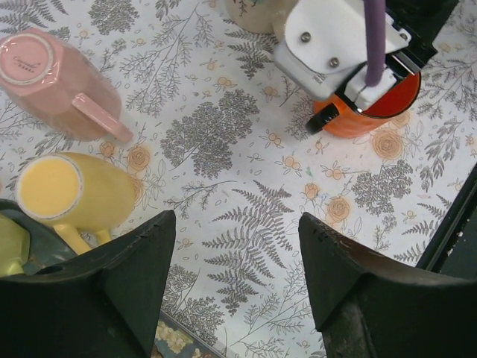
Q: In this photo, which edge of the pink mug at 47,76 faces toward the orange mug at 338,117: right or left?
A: right
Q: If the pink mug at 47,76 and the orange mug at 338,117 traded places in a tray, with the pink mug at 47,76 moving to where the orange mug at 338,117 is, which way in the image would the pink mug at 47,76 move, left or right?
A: right
